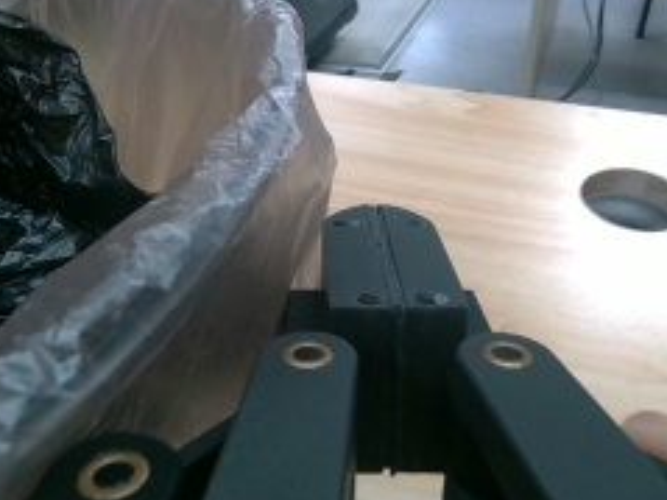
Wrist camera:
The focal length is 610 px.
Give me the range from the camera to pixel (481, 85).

around 168.2 cm

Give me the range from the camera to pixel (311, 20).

around 168.6 cm

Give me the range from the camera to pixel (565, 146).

around 33.7 cm

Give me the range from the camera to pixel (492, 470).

around 6.2 cm

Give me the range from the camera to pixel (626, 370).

around 22.9 cm

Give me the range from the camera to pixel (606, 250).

around 27.5 cm

